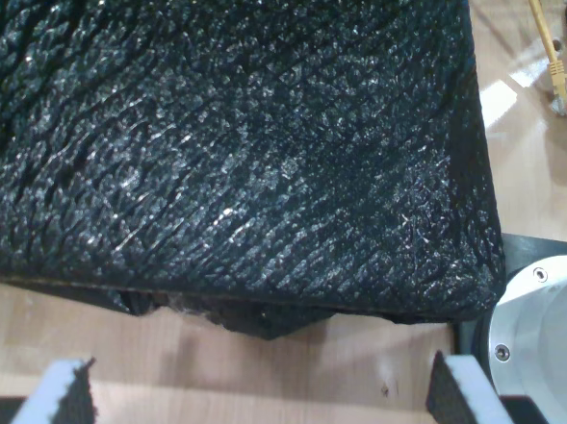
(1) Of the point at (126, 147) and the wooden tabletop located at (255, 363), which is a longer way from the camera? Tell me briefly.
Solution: It's the wooden tabletop located at (255, 363).
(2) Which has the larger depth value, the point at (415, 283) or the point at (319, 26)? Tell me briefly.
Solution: My answer is the point at (319, 26).
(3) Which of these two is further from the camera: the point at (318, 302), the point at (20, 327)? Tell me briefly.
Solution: The point at (20, 327) lies farther out.
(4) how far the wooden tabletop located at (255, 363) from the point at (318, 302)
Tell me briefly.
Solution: Straight line: 9.1 centimetres.
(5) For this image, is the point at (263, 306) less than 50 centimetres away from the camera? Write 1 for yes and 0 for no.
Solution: 1
